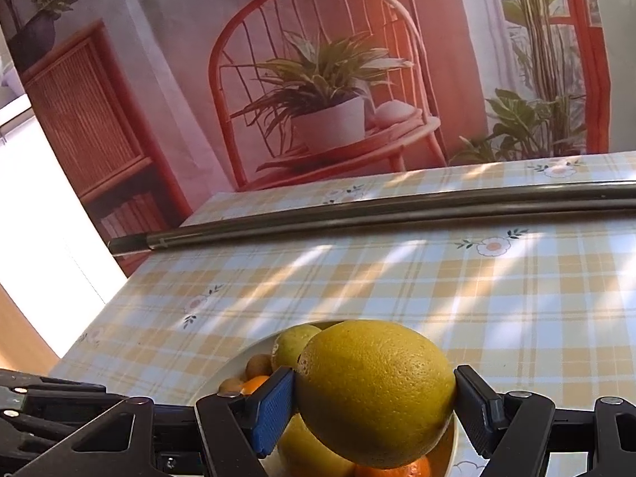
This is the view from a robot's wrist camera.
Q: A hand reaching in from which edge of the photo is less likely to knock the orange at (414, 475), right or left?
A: left
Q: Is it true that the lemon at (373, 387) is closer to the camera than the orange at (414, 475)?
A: yes
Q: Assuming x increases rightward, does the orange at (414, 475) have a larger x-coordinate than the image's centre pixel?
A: yes
